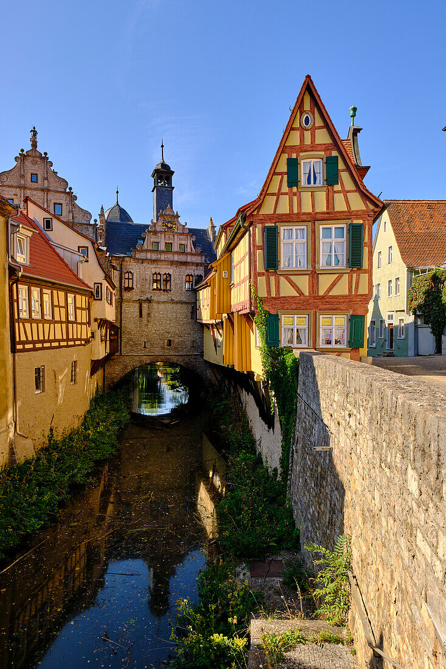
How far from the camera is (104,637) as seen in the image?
697 centimetres

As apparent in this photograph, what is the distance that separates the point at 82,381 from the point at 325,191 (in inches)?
479

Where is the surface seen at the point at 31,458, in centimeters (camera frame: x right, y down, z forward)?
(-557, 361, 1215)

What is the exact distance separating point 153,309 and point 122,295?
6.74 feet

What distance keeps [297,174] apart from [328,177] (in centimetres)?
89

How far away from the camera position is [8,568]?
340 inches

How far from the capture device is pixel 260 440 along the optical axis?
14734 mm

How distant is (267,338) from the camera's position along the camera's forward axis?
11898 millimetres

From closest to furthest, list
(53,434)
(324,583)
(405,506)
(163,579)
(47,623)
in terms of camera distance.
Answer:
1. (405,506)
2. (324,583)
3. (47,623)
4. (163,579)
5. (53,434)

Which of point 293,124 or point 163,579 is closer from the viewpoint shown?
point 163,579

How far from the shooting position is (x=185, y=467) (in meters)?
15.5

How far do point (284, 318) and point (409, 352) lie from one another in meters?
12.0

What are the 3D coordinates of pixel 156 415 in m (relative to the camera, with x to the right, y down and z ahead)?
(-3.85, 4.64, 24.02)

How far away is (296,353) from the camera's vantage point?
11.0 metres

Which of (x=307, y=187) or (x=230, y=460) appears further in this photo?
(x=230, y=460)

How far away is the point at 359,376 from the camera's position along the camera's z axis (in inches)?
196

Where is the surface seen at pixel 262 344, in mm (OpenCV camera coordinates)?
(1151, 292, 12133)

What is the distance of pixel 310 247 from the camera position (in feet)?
39.0

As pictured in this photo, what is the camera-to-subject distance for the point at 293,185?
465 inches

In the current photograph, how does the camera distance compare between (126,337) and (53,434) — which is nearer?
(53,434)

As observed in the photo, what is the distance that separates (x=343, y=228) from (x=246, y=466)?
8.07 m

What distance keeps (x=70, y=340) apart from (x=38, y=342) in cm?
306

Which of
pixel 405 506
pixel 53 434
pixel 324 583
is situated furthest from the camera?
pixel 53 434
